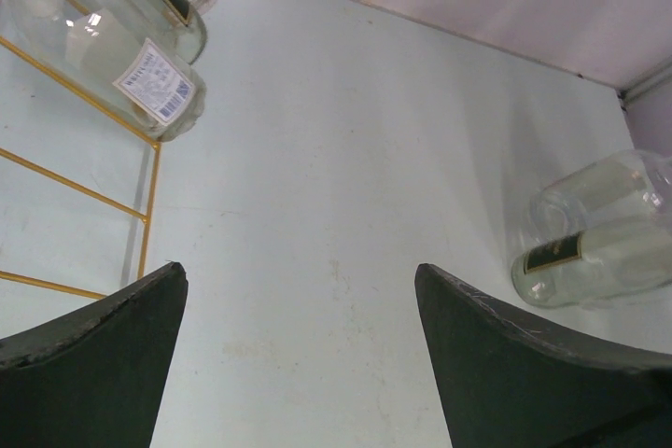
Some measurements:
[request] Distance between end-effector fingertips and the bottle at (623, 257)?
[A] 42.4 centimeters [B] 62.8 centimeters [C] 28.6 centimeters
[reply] A
